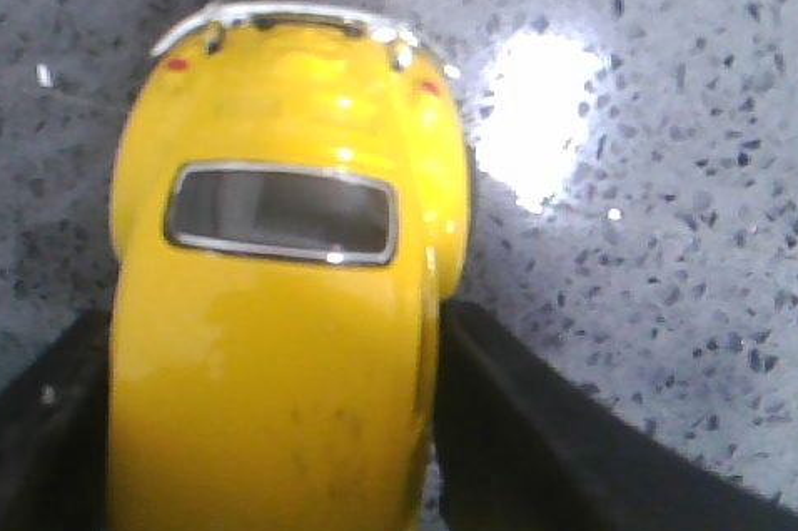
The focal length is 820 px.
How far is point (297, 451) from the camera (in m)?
0.085
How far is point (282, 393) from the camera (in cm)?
8.5
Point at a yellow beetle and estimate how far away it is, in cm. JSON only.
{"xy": [289, 197], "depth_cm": 8.7}
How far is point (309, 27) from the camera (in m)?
0.101
